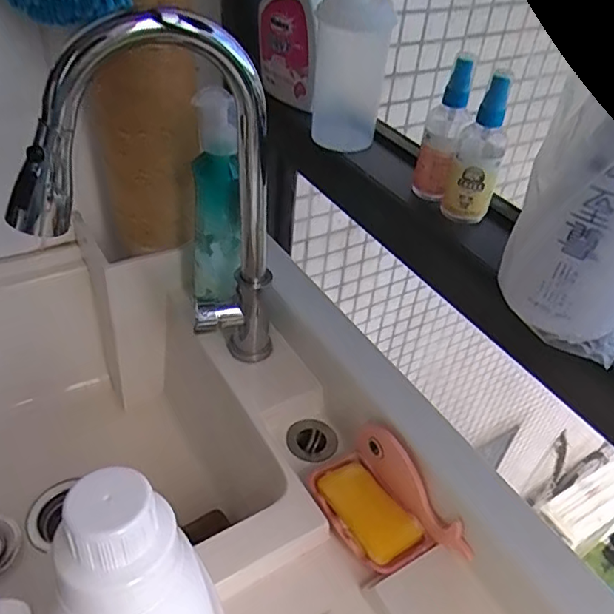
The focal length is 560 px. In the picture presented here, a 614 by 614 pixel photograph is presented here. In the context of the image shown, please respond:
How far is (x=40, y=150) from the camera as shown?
1.445 ft

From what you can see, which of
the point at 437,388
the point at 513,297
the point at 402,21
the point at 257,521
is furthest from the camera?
the point at 437,388

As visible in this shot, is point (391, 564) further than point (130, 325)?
No

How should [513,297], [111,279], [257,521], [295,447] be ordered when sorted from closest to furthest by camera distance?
1. [513,297]
2. [257,521]
3. [295,447]
4. [111,279]

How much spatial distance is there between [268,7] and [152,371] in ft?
1.773

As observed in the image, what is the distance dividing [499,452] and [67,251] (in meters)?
2.289

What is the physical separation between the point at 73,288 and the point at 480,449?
7.041ft

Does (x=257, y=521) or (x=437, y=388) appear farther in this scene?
(x=437, y=388)

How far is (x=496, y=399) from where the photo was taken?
228.9 cm

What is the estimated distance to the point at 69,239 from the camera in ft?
2.699

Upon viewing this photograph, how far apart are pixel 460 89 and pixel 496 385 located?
71.95 inches

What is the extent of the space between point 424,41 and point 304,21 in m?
0.415

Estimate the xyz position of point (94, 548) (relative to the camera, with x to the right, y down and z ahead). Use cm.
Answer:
(-9.1, 10.3, 24.0)

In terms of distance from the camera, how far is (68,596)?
25.3 centimetres

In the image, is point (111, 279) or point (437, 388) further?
point (437, 388)

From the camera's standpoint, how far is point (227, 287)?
672 millimetres

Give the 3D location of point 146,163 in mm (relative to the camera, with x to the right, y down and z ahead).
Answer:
(-196, -175, 685)

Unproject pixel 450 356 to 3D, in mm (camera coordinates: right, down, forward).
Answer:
(447, 153, 1747)

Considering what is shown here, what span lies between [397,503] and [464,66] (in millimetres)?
420

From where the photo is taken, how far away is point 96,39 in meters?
0.426

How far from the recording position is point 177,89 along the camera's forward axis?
701mm

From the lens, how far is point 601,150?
340 mm

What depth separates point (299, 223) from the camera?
1062mm
